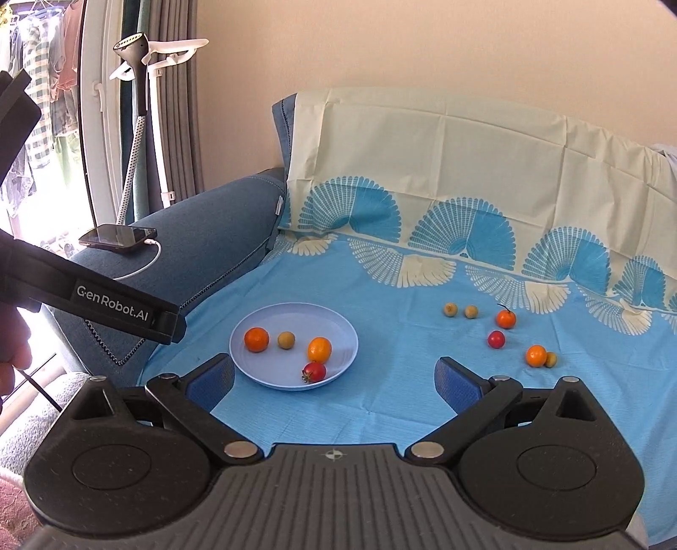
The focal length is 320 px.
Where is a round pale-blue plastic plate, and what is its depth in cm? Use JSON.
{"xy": [276, 367], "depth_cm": 43.9}
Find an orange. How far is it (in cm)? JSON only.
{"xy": [320, 346], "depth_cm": 44.6}
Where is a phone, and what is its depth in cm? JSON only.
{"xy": [111, 237], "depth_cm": 42.6}
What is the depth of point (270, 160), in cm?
100.9
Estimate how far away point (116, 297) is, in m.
0.123
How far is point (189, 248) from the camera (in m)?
0.516
